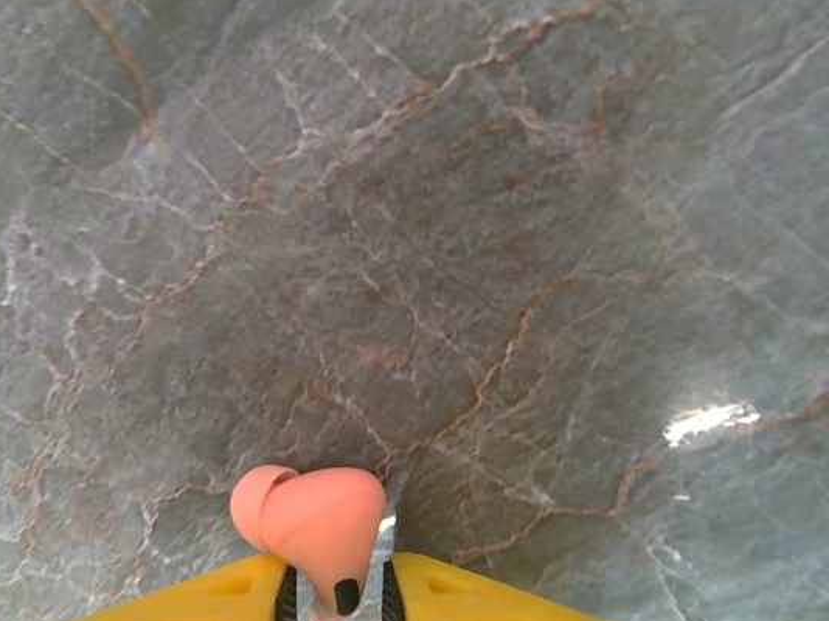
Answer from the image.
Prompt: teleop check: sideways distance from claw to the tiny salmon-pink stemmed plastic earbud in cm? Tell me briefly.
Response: Something like 0.3 cm left.

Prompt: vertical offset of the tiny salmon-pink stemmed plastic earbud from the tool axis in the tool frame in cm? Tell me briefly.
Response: Just 1.6 cm up.

